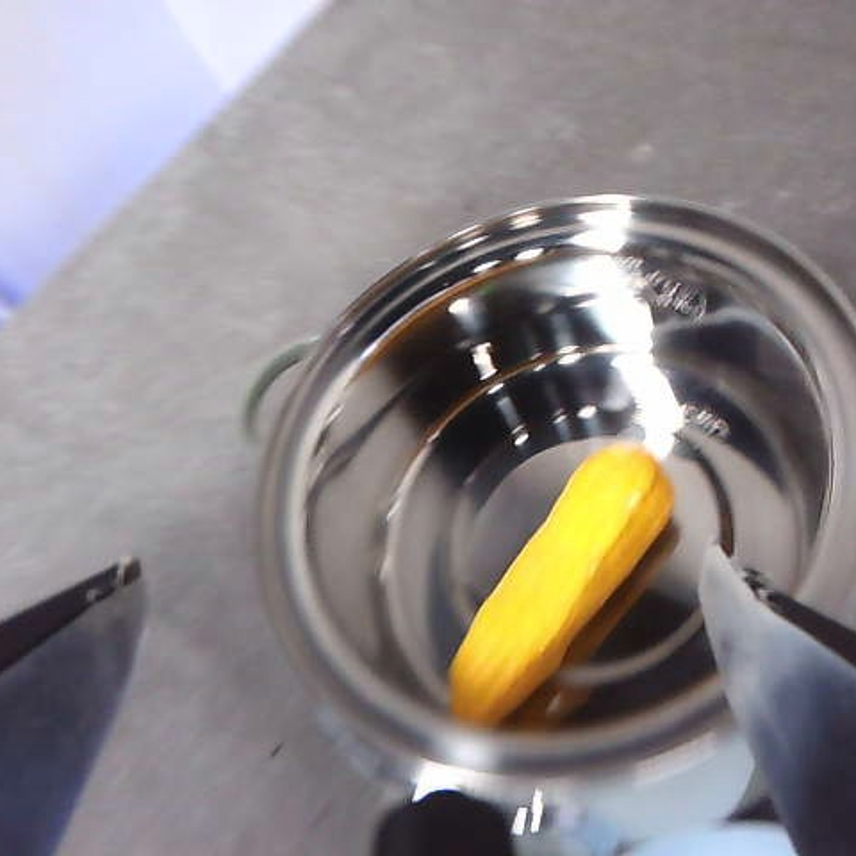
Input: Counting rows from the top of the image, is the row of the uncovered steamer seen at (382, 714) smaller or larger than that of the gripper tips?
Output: larger
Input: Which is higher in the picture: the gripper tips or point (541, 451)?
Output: point (541, 451)
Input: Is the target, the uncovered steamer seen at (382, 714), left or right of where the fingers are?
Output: left
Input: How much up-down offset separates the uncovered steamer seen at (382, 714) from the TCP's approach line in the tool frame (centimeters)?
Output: down by 11.6cm
